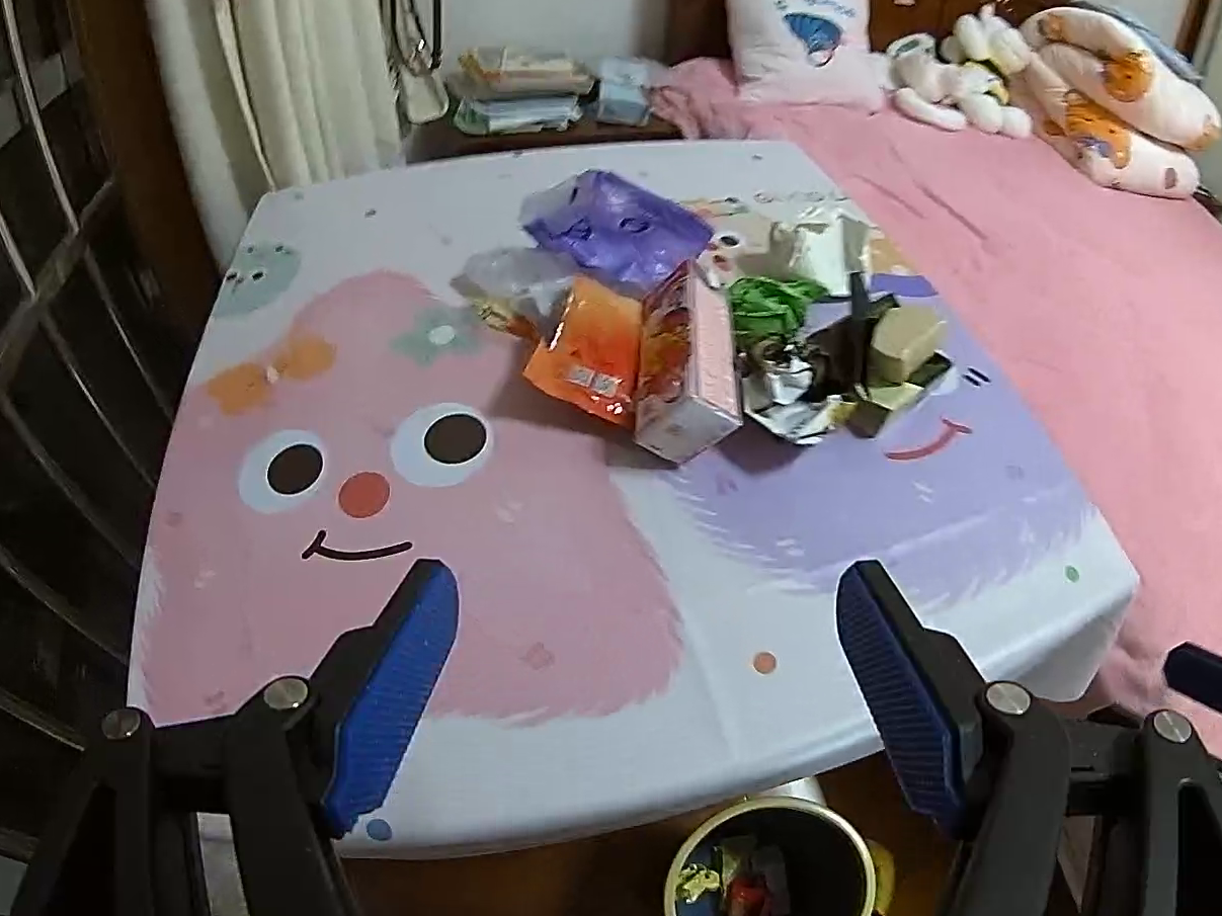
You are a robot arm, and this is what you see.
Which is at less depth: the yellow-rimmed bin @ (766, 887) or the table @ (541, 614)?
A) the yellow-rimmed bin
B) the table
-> B
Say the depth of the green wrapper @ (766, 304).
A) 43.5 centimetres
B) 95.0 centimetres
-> A
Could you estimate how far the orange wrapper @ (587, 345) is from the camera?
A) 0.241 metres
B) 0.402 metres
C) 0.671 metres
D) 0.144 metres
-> B
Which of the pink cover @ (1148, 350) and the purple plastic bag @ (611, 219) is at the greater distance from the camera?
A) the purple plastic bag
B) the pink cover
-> B
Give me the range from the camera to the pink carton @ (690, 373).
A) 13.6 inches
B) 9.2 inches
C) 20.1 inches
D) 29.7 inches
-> A
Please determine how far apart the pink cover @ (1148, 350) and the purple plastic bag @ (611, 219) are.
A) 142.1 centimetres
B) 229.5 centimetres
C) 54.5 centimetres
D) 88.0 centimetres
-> D
